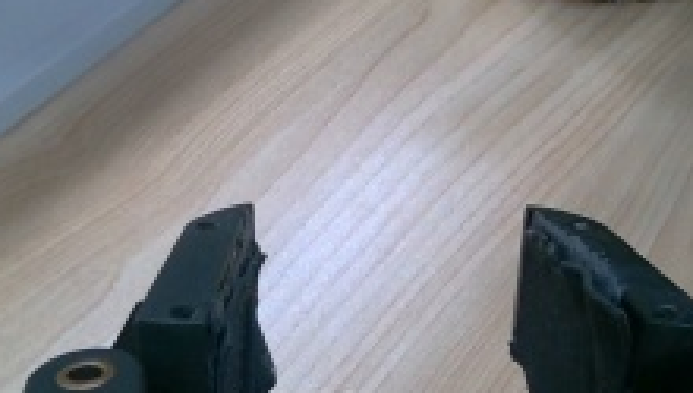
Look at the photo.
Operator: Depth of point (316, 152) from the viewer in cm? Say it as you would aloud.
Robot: twenty-three centimetres
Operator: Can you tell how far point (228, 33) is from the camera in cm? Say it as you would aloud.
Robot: twenty-six centimetres
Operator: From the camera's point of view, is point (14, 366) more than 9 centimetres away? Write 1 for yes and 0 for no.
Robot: 1
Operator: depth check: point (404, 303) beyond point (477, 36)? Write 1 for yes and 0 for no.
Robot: 0
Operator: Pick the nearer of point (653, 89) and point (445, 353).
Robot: point (445, 353)
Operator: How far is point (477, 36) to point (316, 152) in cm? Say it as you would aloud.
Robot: nine centimetres
